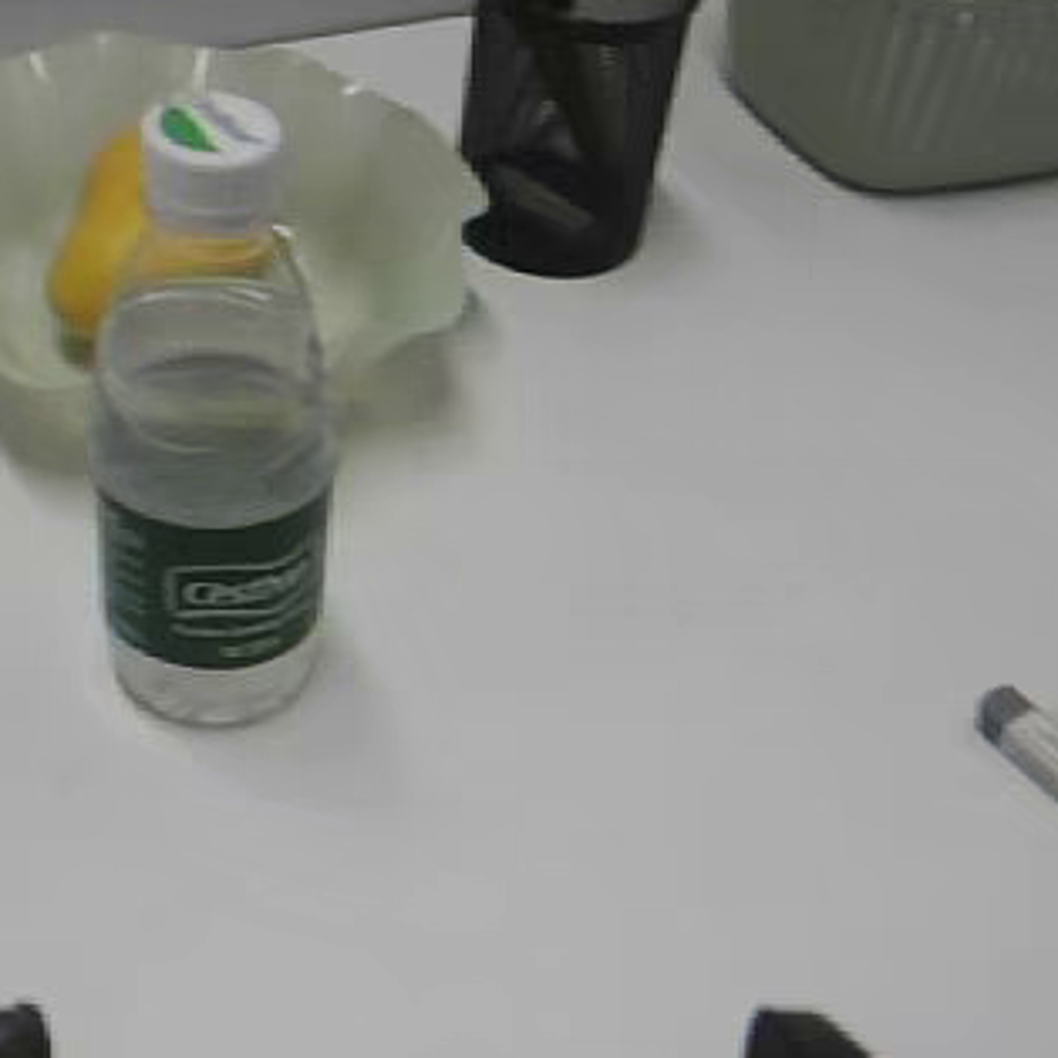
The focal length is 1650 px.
does moving the basket near (x=928, y=62) to the bottle mean bringing it closer to the camera or farther from the camera?
closer
Tell me which way the bottle should move sideways to be centred in the frame.
right
On screen, must the basket near (x=928, y=62) move down or up to reach the bottle?
down
Which way across the photo must the basket near (x=928, y=62) be dragged so that it reaches the bottle? Answer right or left.
left
